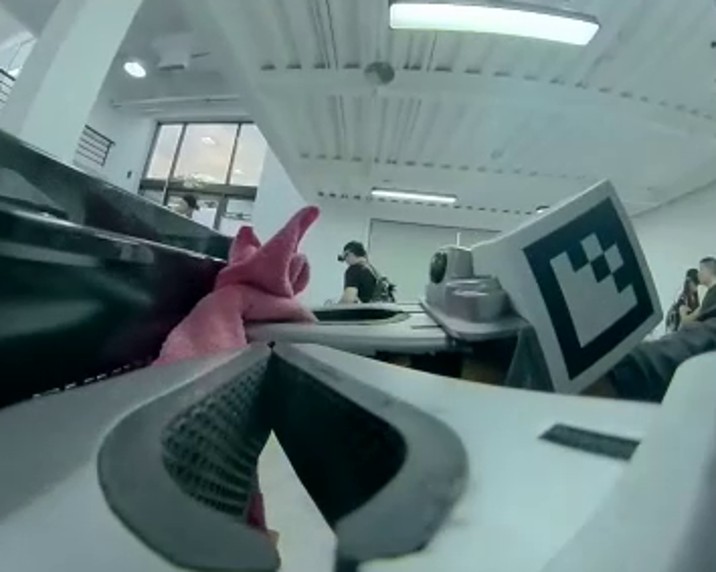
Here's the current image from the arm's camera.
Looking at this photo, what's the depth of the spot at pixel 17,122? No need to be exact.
I'd say 17 in.

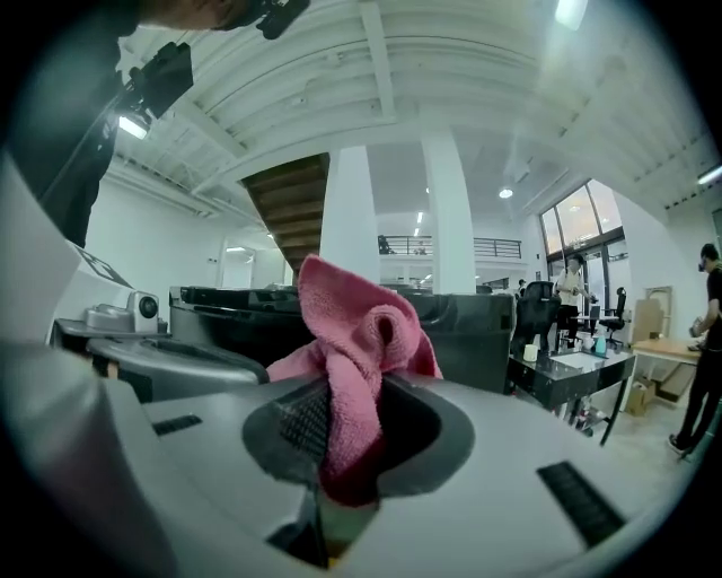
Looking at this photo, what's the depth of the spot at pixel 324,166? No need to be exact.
I'd say 67 in.

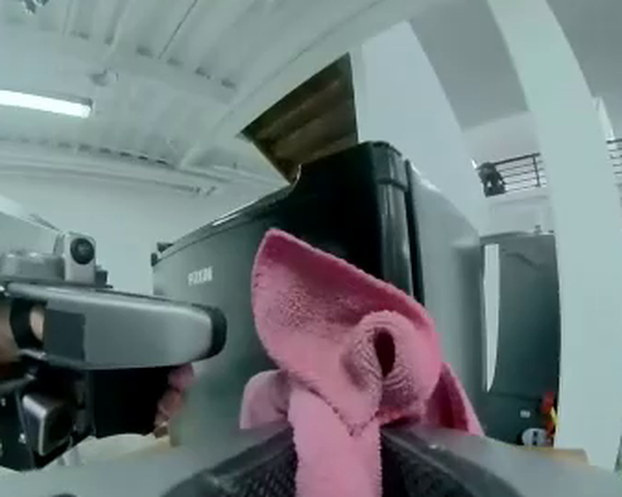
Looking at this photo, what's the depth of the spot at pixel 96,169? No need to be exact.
I'd say 103 in.

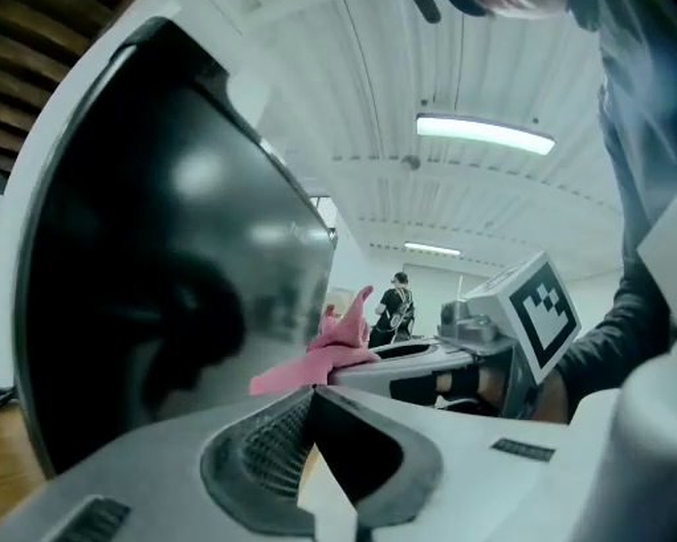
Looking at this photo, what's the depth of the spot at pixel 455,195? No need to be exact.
I'd say 109 in.

